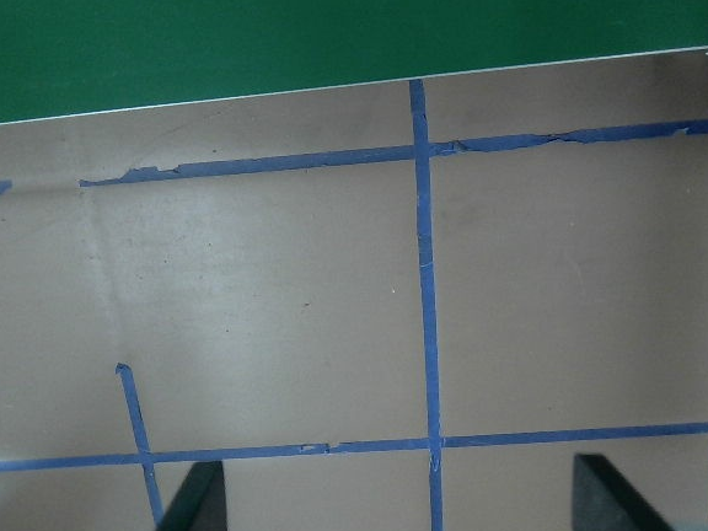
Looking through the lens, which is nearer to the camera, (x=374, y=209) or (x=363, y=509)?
(x=374, y=209)

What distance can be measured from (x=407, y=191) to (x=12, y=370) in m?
0.350

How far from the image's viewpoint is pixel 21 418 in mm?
477

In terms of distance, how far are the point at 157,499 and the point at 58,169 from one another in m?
0.290

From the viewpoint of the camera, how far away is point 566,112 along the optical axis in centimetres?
38.6

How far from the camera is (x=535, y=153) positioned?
0.395 metres

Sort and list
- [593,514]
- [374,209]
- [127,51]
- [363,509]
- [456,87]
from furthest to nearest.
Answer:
[363,509] > [374,209] > [456,87] > [127,51] > [593,514]

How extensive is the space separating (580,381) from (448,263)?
0.145 metres

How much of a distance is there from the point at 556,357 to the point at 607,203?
124 millimetres

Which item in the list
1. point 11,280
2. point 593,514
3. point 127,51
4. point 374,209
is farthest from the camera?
point 11,280

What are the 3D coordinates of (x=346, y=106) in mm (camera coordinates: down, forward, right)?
(-110, 391, -6)

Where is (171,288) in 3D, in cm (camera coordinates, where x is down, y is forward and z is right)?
(1.7, 43.7, -14.0)

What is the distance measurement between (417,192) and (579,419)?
9.00 inches

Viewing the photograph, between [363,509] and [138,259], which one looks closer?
[138,259]

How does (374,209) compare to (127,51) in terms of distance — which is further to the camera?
(374,209)

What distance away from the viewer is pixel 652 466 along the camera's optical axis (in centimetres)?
46.8

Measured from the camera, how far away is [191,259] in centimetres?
42.9

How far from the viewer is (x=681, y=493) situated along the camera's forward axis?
0.475 meters

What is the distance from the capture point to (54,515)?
50.7 cm

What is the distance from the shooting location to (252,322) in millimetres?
443

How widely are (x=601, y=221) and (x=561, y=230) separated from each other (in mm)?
29

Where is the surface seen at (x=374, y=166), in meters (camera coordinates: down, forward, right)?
(-0.070, 0.403, 0.014)

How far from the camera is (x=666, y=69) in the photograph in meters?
0.375
